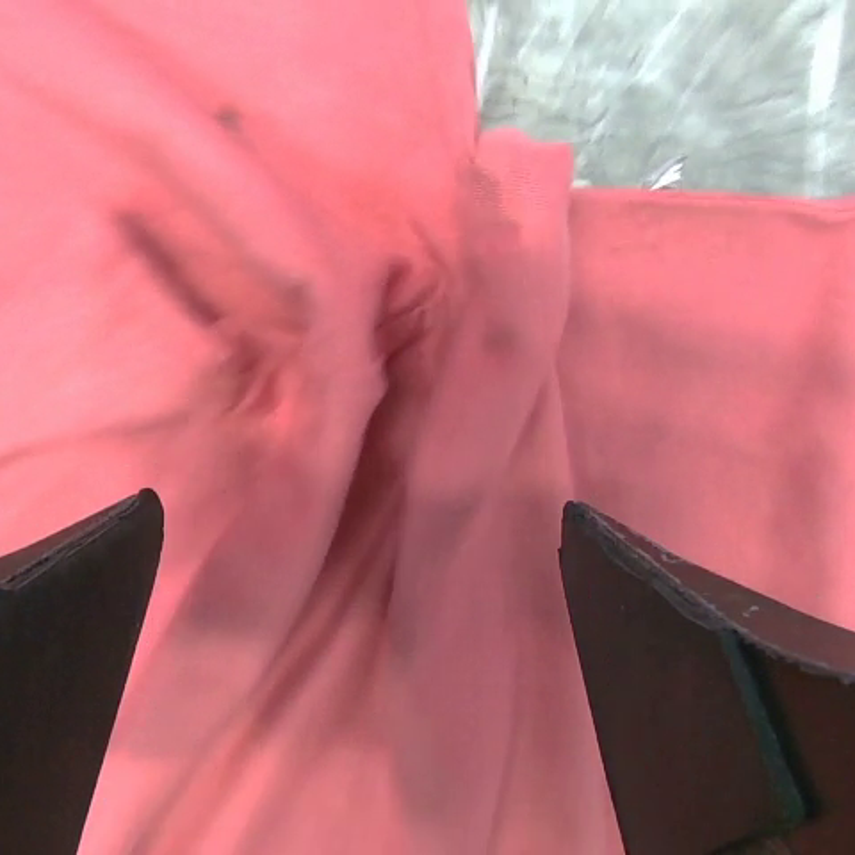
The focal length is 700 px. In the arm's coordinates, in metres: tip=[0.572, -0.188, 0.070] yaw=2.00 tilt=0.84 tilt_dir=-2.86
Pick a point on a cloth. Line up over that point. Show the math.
Cloth: at (228, 248)
Going straight down, the gripper lands at: (342, 490)
Gap right in the image ~ -0.029 m
Gap up in the image ~ 0.063 m
Image right, in the arm's axes = (cos(yaw), sin(yaw)) = (cos(2.00), sin(2.00)) = (-0.416, 0.909)
Image up, in the arm's axes = (-sin(yaw), cos(yaw)) = (-0.909, -0.416)
Move = gap right * image right + gap up * image up = -0.029 * (-0.416, 0.909) + 0.063 * (-0.909, -0.416) = (-0.045, -0.053) m
Goal = tip + move = (0.572, -0.188) + (-0.045, -0.053) = (0.527, -0.241) m
Length of the move = sqrt((-0.045)**2 + (-0.053)**2) = 0.070 m
Lined up before the move (within 0.02 m)? 0.070 >= 0.02, so no
